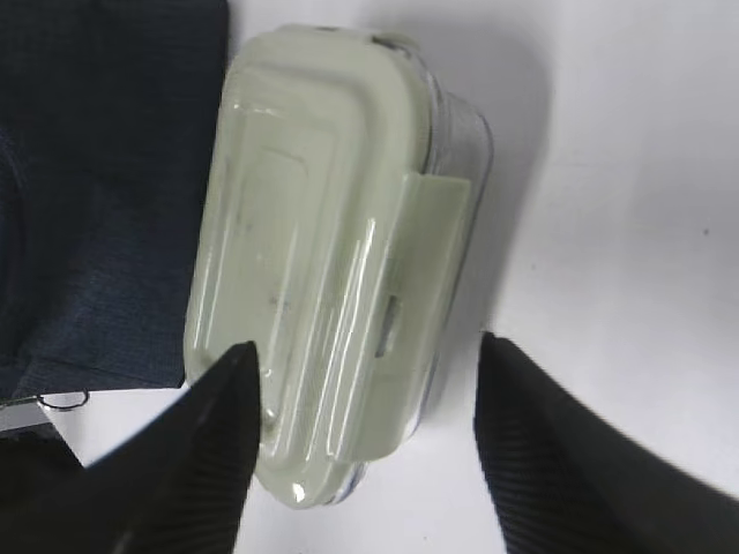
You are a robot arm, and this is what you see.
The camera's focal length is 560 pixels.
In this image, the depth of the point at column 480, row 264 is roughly 8.0in.
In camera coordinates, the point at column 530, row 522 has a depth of 3.5in.
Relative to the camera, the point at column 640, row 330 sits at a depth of 6.4in.
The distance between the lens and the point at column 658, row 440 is 6.3in.
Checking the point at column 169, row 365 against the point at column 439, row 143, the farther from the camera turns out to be the point at column 169, row 365.
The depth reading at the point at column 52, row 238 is 10.7in.
